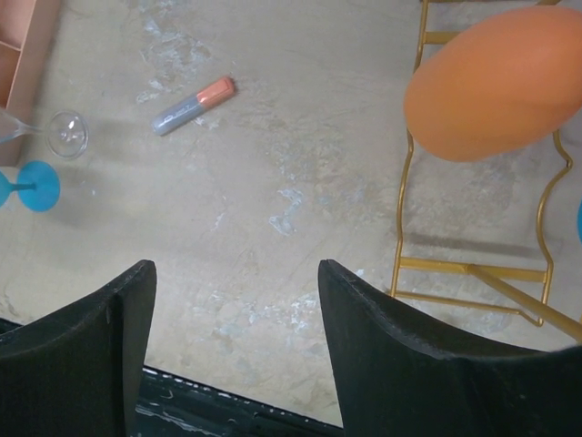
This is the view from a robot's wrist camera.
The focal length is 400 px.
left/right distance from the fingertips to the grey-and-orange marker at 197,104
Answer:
left by 2.1 inches
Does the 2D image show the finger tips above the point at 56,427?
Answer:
yep
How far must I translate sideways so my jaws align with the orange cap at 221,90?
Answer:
left by 0.9 inches
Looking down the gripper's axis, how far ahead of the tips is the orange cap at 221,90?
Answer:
13.7 inches
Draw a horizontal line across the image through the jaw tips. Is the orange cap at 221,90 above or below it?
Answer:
above
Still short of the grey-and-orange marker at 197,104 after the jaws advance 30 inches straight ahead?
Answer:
nope
